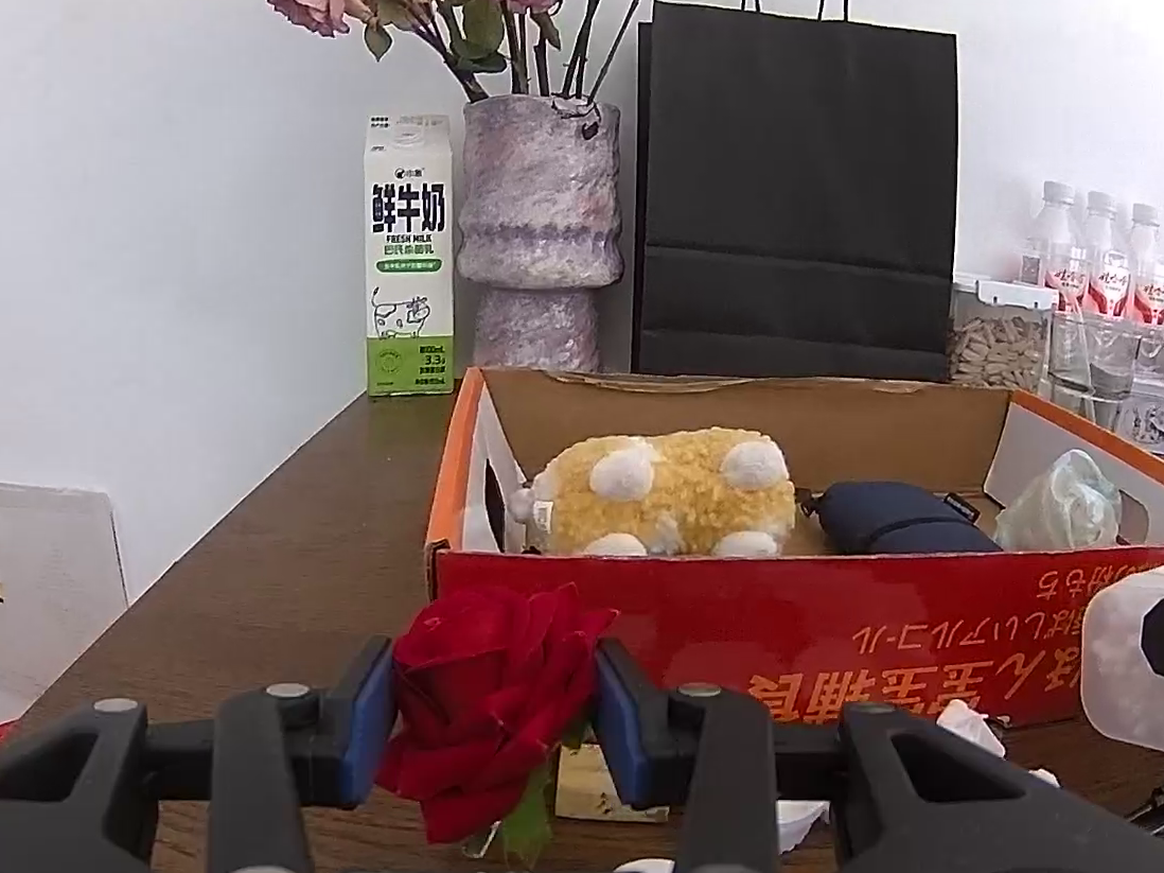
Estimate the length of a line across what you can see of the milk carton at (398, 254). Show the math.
Actual span: about 7.0 cm
Opposite edges: (366, 255), (452, 254)
Apparent span = sqrt((452 - 366)^2 + (255 - 254)^2) = 86 px
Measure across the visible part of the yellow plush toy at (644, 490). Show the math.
Actual span: about 10.4 cm
Opposite edges: (521, 490), (794, 492)
Apparent span = sqrt((794 - 521)^2 + (492 - 490)^2) = 273 px
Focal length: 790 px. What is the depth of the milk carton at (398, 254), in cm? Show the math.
Distance from the camera = focal length * actual span / apparent span = 790 * 7.0 / 86 = 64.3 cm
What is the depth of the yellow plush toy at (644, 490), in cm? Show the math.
Distance from the camera = focal length * actual span / apparent span = 790 * 10.4 / 273 = 30.1 cm
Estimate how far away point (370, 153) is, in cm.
59.6
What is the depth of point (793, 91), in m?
0.534
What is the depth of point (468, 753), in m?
0.131
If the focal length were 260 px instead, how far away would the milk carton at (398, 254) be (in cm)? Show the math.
Distance from the camera = focal length * actual span / apparent span = 260 * 7.0 / 86 = 21.2 cm
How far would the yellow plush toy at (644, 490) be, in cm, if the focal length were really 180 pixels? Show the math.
Distance from the camera = focal length * actual span / apparent span = 180 * 10.4 / 273 = 6.9 cm
